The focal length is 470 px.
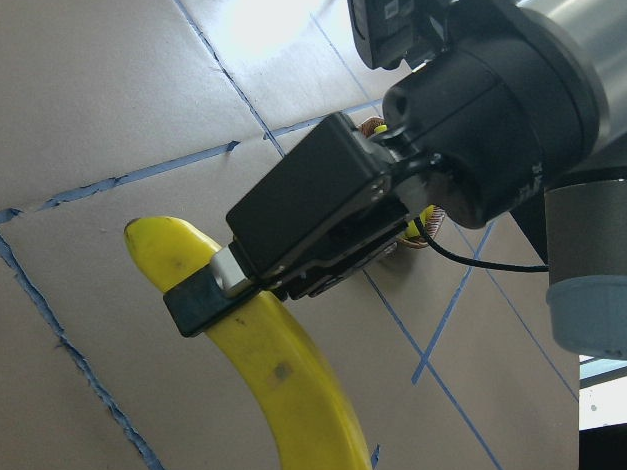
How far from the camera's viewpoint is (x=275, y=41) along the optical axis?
2.693 feet

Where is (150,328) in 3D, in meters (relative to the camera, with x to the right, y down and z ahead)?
(-0.141, 0.081, 0.403)

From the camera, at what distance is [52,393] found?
1.075ft

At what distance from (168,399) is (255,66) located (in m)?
0.531

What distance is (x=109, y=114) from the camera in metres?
0.484

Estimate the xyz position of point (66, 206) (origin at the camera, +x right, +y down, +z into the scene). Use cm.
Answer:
(-21.4, -2.5, 40.3)

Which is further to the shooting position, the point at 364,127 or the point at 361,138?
the point at 364,127

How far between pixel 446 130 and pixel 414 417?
50.0 cm

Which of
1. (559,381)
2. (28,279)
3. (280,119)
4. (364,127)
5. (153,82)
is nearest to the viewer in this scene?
(28,279)

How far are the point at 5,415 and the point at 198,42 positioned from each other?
526 mm

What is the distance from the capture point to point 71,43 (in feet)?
1.621

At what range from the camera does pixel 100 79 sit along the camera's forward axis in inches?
19.63

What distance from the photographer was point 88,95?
0.477 meters

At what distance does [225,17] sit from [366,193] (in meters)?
0.690

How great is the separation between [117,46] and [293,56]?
0.368m

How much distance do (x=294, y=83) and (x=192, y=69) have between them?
0.222 metres

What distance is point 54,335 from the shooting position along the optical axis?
34.7cm

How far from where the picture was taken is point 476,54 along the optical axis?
7.20 inches

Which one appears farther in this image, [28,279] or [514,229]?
[514,229]

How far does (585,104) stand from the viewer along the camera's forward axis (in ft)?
0.577

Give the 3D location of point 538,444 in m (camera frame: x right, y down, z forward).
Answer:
(0.382, 0.356, 0.783)

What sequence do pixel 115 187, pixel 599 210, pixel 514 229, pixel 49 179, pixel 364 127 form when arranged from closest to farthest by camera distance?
pixel 599 210 → pixel 49 179 → pixel 115 187 → pixel 364 127 → pixel 514 229
